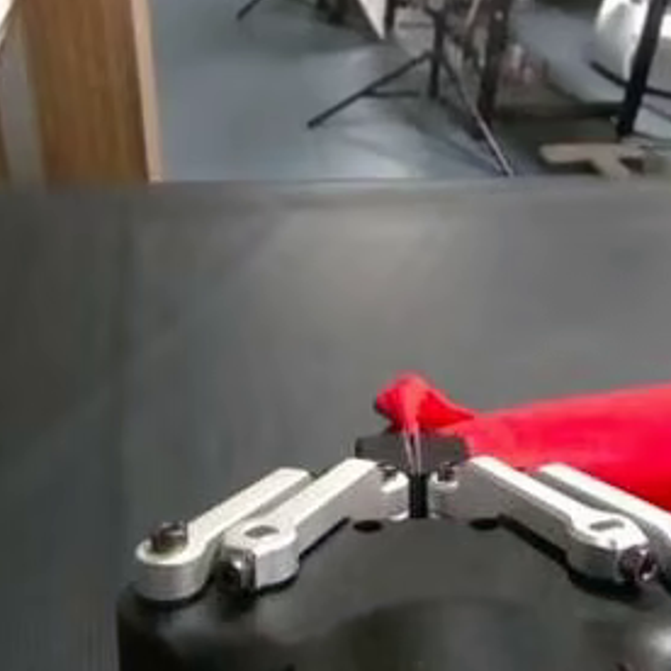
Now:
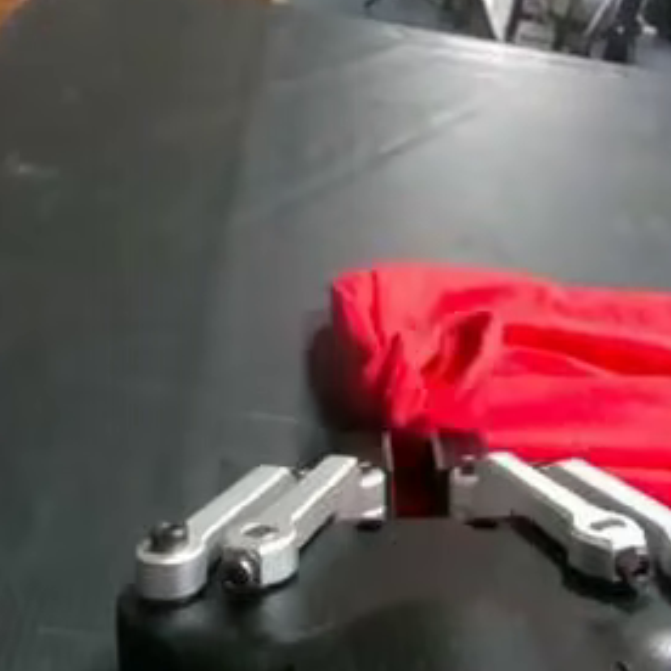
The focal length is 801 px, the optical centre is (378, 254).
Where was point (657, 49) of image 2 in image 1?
[535, 14]
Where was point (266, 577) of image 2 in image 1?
moved
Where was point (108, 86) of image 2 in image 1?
out of view
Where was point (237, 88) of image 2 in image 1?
[114, 347]
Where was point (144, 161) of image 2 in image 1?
[20, 518]
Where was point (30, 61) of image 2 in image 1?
out of view
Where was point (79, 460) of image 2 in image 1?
out of view
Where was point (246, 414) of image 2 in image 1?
out of view
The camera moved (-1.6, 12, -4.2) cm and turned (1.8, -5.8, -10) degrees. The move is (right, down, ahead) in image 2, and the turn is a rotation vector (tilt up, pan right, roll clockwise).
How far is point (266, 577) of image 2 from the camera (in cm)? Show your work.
In image 1: it moved, so can't triangulate
Depth by eye: about 14.9 cm
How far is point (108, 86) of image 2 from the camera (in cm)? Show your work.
In image 1: out of view, so can't triangulate
Depth by eye: about 38.6 cm
